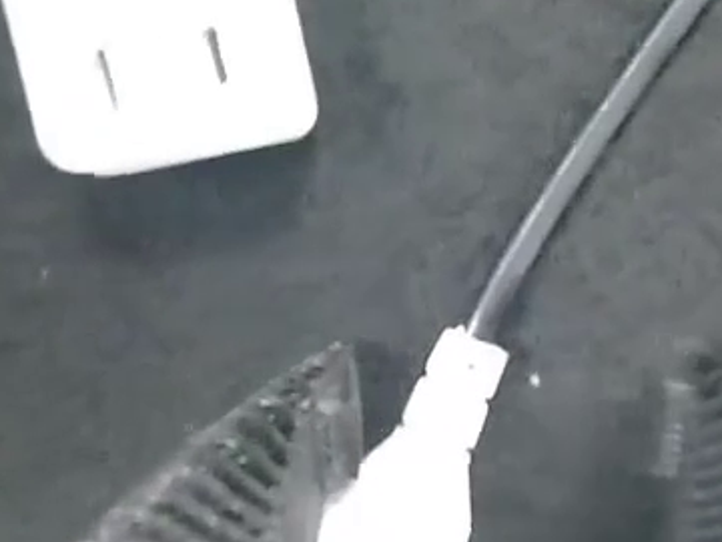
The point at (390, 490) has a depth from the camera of 4.9 inches.
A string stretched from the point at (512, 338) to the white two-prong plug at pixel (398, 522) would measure 1.2 inches.
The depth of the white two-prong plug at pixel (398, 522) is 4.9 inches.
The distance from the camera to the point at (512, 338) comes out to 5.1 inches.
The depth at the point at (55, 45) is 4.4 inches.
